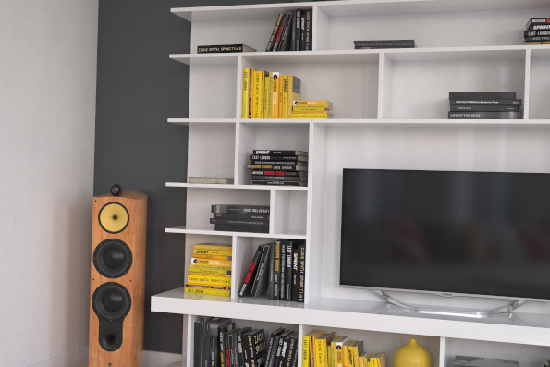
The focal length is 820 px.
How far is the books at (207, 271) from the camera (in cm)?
455.2
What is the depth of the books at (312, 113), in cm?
434.9
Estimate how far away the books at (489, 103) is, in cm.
408.7
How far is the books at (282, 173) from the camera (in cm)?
442.0
